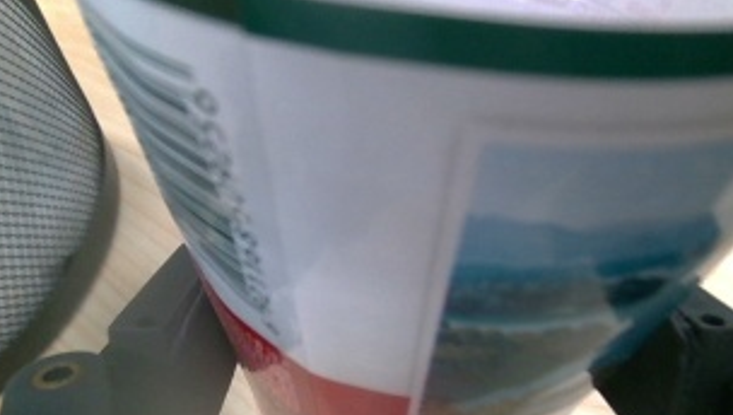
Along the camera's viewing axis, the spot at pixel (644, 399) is 0.080 m out.
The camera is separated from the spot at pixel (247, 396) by 0.166 m.
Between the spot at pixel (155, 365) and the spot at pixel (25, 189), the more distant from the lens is the spot at pixel (25, 189).
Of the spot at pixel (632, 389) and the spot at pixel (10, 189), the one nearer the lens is the spot at pixel (632, 389).
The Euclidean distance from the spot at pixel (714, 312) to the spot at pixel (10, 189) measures 0.182 m.
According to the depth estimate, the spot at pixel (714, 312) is 0.074 m from the camera.
